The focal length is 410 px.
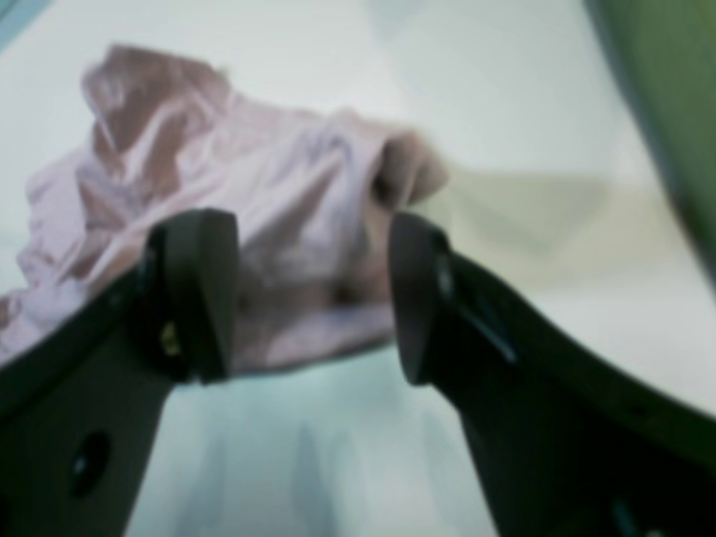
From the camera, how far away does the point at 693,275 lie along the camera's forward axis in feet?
0.589

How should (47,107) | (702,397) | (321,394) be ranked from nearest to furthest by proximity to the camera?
(702,397), (321,394), (47,107)

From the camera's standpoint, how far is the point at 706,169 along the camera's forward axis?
7.14 inches

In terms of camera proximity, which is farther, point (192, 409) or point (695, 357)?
point (192, 409)

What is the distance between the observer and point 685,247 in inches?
7.17

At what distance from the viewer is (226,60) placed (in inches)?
11.92

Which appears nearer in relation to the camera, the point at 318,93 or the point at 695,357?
the point at 695,357

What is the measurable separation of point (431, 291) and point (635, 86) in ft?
0.574

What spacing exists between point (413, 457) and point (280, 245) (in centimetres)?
12.6

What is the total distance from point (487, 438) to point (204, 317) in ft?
0.199

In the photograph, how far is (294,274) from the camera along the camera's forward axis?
20.3 centimetres

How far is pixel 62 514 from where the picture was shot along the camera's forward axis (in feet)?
0.182

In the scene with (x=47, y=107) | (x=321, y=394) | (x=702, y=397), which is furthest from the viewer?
(x=47, y=107)

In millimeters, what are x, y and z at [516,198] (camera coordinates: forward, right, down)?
(210, 77, -34)

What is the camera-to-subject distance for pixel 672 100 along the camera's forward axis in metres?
0.189

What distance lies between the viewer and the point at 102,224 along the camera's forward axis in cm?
30.0

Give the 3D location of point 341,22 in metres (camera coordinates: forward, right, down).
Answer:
(0.267, -0.012, -0.161)

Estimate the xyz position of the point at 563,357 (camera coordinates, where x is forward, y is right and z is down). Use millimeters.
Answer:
(67, 31, 14)

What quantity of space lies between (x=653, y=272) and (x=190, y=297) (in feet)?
0.619

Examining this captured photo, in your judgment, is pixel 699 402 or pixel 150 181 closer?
pixel 699 402

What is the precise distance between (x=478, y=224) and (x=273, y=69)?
0.182m

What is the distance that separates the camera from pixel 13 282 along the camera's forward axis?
38.1cm

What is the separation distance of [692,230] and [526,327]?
154 millimetres
